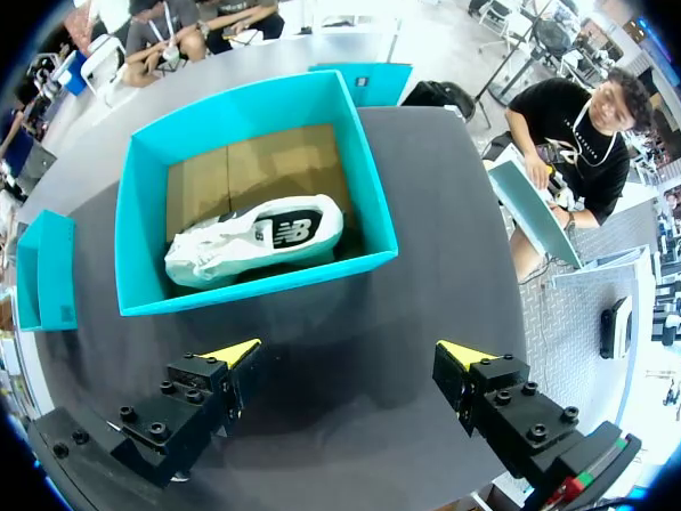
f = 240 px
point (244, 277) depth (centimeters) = 35
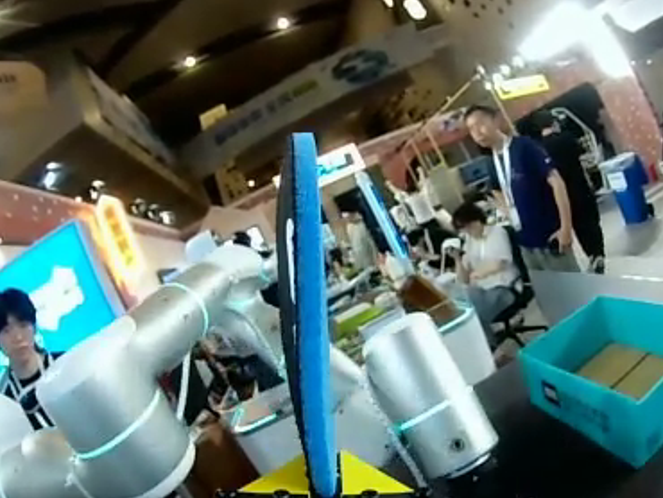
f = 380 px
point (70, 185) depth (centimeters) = 426
